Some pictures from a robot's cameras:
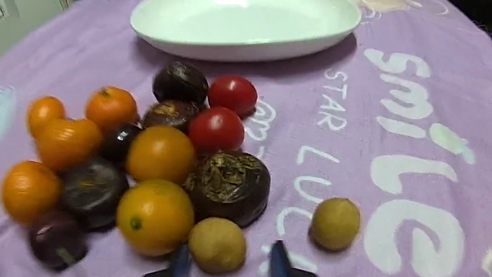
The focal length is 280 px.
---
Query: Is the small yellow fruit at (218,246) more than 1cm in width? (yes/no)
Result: yes
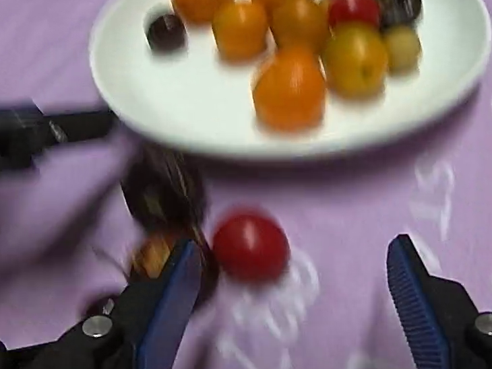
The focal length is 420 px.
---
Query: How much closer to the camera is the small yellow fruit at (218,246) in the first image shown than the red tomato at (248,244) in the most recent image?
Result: 3.9cm
